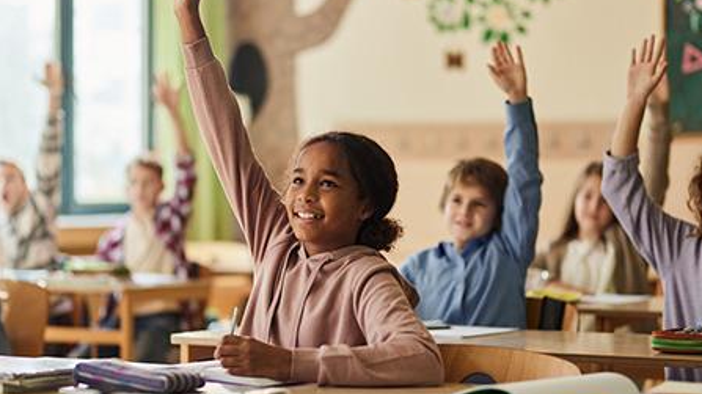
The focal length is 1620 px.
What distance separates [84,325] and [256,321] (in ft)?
12.1

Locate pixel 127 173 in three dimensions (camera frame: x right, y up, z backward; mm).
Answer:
(-959, 101, -6944)

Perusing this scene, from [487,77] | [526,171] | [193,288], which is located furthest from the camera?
[487,77]

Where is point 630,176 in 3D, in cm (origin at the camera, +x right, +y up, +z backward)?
(68, 5, -394)

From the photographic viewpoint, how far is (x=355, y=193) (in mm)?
2904

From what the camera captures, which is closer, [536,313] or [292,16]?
[536,313]

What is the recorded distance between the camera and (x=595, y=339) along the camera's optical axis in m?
3.71

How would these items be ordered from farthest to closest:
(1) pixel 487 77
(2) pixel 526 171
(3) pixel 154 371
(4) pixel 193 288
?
1. (1) pixel 487 77
2. (4) pixel 193 288
3. (2) pixel 526 171
4. (3) pixel 154 371

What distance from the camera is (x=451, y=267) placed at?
4417 millimetres

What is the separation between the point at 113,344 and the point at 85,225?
1786mm

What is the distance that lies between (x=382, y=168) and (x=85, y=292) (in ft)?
9.91

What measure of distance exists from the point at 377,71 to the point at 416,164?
1.71 feet

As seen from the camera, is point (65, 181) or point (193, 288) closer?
point (193, 288)

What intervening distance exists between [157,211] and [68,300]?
2.08 ft

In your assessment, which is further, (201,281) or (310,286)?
(201,281)

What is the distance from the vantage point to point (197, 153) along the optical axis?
27.3 ft

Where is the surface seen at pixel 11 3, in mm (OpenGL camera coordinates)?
(-1589, 905, -7556)

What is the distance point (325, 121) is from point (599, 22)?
1.54m

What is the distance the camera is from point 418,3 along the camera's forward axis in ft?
26.3

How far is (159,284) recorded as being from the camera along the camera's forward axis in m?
5.77

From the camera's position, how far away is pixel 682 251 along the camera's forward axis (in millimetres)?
3924

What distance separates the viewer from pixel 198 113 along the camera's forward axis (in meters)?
3.05

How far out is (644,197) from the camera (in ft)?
13.0
